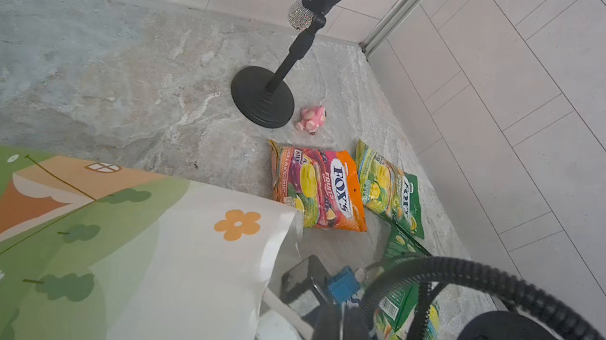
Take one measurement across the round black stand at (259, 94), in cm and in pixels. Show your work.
Real size ≈ 11.3 cm
Opposite edges: (237, 73), (288, 121)
Size in pixels = √((288 - 237)² + (121 - 73)²) = 70 px
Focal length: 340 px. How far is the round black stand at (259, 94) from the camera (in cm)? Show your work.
Depth = focal length · real size / size in pixels = 340 · 11.3 / 70 = 54.9 cm
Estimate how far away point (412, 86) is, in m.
0.879
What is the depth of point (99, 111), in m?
0.410
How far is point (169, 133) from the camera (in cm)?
44.9
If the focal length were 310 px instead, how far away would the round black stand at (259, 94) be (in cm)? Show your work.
Depth = focal length · real size / size in pixels = 310 · 11.3 / 70 = 50.0 cm
